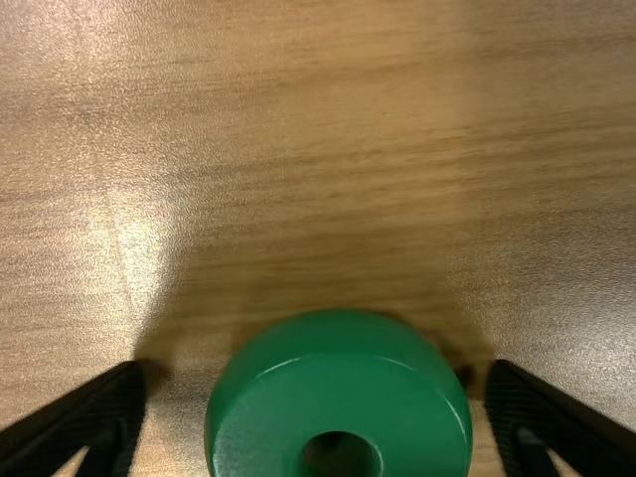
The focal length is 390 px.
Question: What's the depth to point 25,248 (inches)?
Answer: 3.5

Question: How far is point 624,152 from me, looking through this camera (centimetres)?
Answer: 8.4

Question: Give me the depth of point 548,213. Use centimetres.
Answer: 8.7

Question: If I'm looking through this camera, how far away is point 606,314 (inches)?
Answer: 3.7

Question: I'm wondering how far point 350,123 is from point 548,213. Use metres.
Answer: 0.049

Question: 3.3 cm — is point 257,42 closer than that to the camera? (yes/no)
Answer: No

